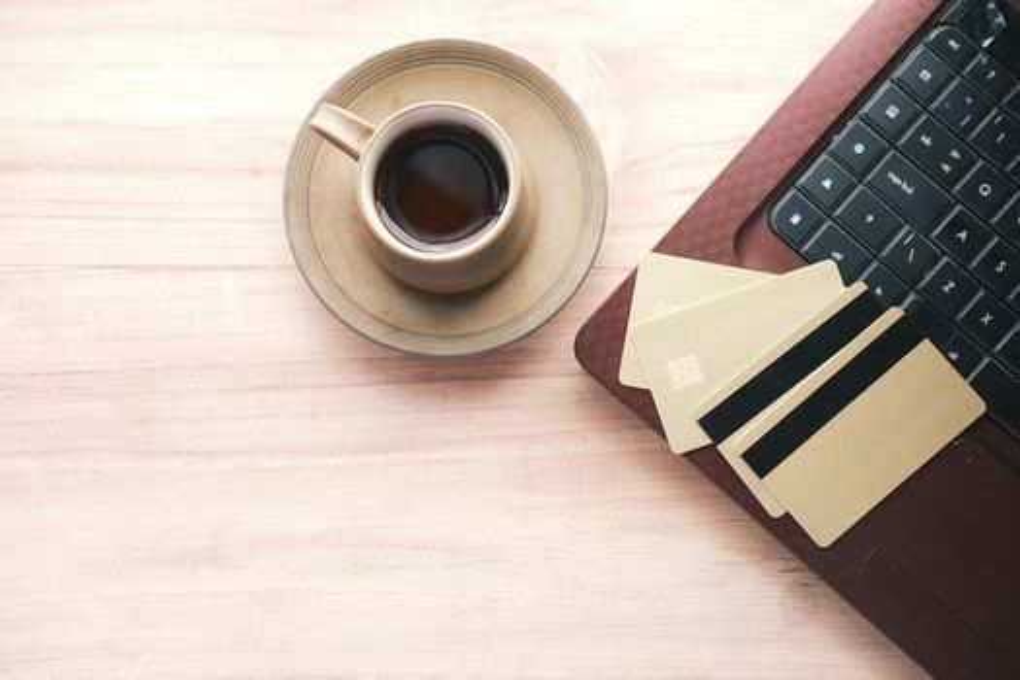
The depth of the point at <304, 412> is 71.6 cm.
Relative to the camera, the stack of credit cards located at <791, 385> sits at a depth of 69.3 cm.
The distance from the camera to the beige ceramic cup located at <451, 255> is 65.7 cm.
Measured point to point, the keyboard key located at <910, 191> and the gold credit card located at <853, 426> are 9.5 cm apart.
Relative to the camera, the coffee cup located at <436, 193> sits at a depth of 69.8 cm.
